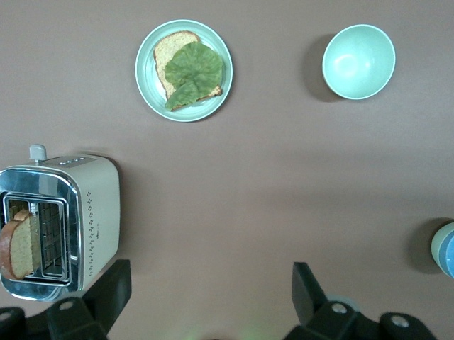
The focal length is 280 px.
Quick check: width of the green bowl near (358, 64)? I need it in cm.

13.4 centimeters

Could you work out the distance between the green plate near (150, 88) and the green bowl near (358, 64)? I need it in cm.

42.9 centimeters

Quick check: width of the green plate? I need it in cm.

19.8 centimeters

